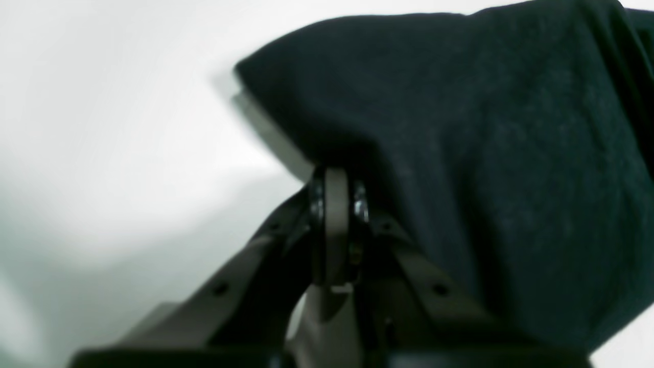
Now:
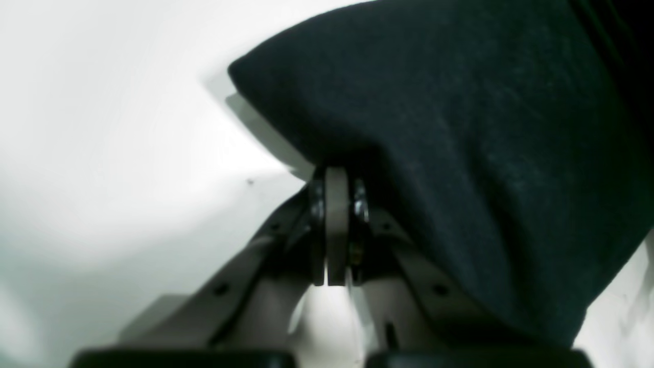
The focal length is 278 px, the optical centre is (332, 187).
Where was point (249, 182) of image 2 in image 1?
moved
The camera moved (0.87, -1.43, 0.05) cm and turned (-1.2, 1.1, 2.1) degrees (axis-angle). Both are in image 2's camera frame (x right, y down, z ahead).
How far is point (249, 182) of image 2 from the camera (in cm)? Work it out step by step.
In image 1: it moved, so can't triangulate
Estimated depth ≈ 10.9 cm
